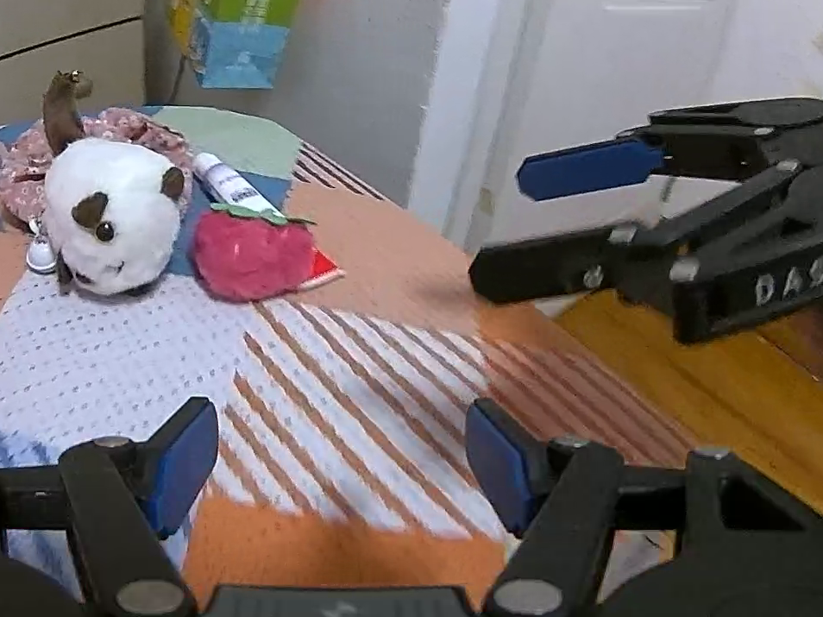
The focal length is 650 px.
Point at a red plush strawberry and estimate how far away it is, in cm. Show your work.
Location: (248, 255)
Opposite edges: (192, 246), (312, 265)
Size in the image = √((312 - 192)² + (265 - 246)²) = 121 px
Actual size ≈ 6.2 cm
Distance from the camera = focal length × actual size / size in the image = 650 × 6.2 / 121 = 33.3 cm
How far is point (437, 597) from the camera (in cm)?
6.1
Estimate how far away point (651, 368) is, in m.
1.269
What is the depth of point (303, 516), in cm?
24.1
